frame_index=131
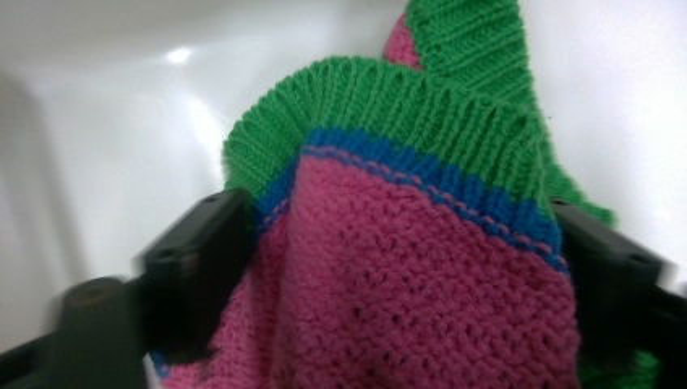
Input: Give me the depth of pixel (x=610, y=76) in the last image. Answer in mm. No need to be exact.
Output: 122
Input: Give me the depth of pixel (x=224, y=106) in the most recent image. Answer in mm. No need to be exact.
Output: 114
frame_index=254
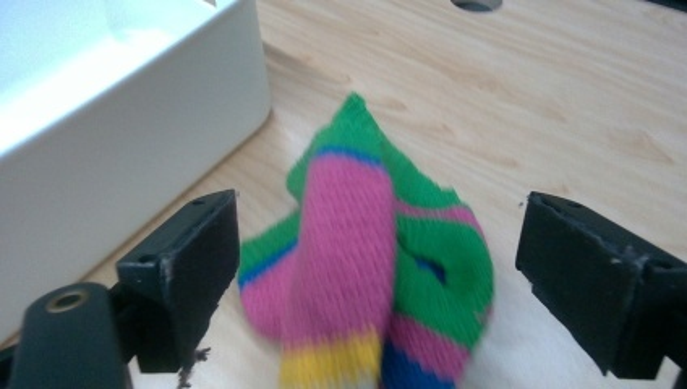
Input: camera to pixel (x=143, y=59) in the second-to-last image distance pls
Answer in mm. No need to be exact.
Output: 110
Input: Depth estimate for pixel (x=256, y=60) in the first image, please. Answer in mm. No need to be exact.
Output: 113
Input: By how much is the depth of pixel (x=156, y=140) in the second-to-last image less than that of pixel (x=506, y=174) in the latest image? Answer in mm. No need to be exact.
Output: 117
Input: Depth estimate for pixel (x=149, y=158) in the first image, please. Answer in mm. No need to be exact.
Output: 113
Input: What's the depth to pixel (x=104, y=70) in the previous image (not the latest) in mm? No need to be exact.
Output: 109
